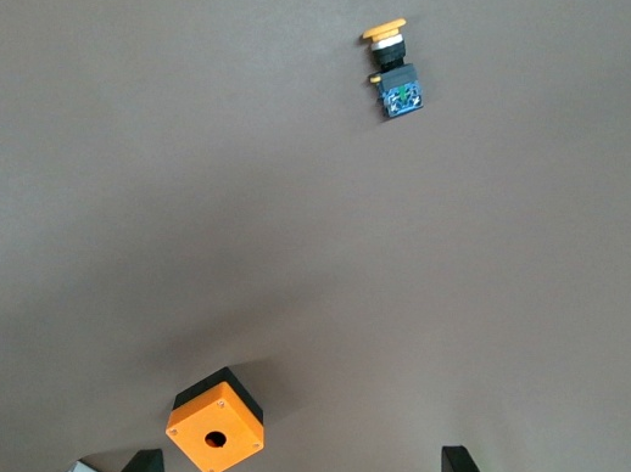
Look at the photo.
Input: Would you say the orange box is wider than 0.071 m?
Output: Yes.
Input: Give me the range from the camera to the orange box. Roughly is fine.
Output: 0.48 m.
